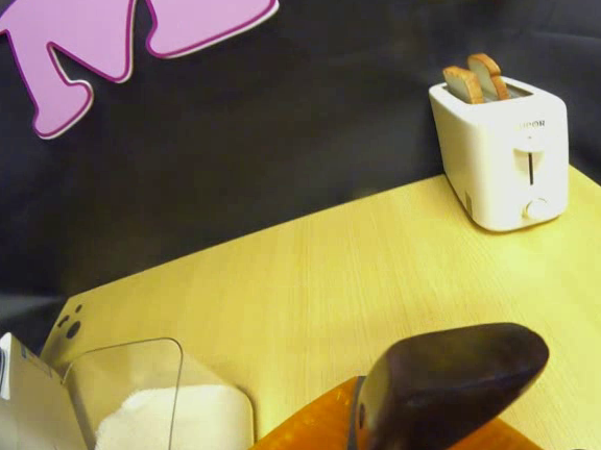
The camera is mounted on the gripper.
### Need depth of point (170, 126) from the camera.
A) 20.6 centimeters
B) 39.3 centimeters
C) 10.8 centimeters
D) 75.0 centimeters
B

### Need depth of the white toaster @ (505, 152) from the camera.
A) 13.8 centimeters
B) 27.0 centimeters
B

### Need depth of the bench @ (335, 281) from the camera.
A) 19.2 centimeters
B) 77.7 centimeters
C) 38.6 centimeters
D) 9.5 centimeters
C

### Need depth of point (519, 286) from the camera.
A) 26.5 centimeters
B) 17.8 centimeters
A

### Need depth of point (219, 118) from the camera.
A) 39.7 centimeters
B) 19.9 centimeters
A

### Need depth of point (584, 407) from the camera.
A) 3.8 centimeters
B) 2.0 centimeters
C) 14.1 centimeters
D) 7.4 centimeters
C

